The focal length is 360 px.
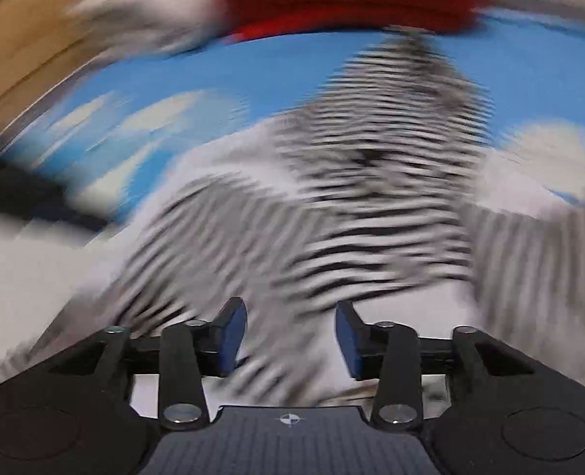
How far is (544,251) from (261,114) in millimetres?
393

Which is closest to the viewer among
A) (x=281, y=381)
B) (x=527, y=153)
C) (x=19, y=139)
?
(x=281, y=381)

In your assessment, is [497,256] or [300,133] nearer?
[497,256]

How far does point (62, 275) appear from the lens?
0.350 metres

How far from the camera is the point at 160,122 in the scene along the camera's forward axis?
1.785ft

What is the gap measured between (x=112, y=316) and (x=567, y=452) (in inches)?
12.83

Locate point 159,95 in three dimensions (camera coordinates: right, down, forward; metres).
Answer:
(-0.256, -0.270, 0.629)

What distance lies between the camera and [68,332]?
0.292m

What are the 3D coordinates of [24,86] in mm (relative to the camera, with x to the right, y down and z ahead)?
(-837, -457, 835)

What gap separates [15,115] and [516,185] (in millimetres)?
1246

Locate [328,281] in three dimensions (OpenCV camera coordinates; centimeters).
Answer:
(2.7, 3.4, 27.8)

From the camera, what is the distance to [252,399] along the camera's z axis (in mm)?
225

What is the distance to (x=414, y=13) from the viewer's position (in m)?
0.575

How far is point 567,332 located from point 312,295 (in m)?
0.195

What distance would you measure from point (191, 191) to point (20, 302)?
0.828 feet

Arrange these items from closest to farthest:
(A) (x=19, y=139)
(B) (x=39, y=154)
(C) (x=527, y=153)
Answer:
(C) (x=527, y=153) → (B) (x=39, y=154) → (A) (x=19, y=139)

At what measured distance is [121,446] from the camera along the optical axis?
0.153ft

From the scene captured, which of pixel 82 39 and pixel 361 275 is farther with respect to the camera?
pixel 82 39

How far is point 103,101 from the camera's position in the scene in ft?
2.278

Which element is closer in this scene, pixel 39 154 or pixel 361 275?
pixel 361 275

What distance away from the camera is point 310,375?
0.753 feet

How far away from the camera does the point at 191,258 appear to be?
323 millimetres

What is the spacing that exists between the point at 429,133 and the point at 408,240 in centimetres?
15.0
